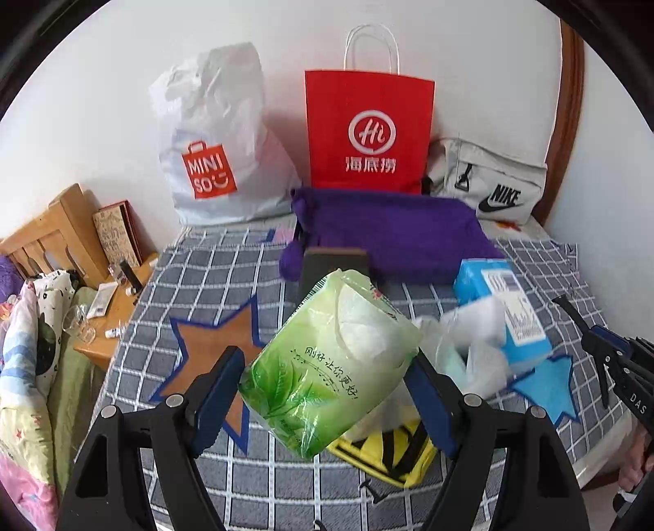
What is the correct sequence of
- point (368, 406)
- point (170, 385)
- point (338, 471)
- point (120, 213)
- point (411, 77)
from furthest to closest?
point (120, 213)
point (411, 77)
point (170, 385)
point (338, 471)
point (368, 406)

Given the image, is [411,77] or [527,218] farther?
[527,218]

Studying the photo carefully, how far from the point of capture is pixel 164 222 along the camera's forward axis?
24.52 inches

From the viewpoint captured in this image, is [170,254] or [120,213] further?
[120,213]

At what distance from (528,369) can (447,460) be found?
160 mm

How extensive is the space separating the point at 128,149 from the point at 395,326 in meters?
0.744

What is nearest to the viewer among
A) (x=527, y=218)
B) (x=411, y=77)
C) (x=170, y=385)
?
(x=170, y=385)

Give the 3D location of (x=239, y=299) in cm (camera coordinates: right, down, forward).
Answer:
(-11.5, 2.1, 33.3)

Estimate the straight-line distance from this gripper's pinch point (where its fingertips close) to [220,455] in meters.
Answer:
0.183

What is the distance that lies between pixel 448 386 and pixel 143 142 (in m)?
0.733

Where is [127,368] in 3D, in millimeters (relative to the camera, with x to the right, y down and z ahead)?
(-255, 110, 240)

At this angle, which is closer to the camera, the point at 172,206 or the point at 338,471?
the point at 338,471

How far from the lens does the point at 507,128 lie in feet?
1.413

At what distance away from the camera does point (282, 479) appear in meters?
0.182

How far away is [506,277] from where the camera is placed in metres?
0.276

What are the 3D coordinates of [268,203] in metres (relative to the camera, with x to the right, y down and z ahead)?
(-0.097, -0.144, 0.427)

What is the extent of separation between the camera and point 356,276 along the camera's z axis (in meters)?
0.108

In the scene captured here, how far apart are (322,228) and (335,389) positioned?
362 millimetres

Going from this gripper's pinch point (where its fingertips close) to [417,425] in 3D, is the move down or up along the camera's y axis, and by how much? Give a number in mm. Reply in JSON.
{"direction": "down", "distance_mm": 96}

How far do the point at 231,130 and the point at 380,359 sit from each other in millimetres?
363

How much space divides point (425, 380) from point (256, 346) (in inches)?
9.16

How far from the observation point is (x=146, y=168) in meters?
0.493

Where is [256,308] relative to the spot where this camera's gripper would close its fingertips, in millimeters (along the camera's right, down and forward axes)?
(-87, -3, 191)

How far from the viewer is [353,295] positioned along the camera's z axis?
99mm

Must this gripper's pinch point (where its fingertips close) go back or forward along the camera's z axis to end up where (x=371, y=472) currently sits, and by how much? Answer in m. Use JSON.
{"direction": "forward", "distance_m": 0.047}

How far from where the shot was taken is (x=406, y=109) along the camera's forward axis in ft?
1.130

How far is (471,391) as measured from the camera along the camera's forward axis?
0.164 meters
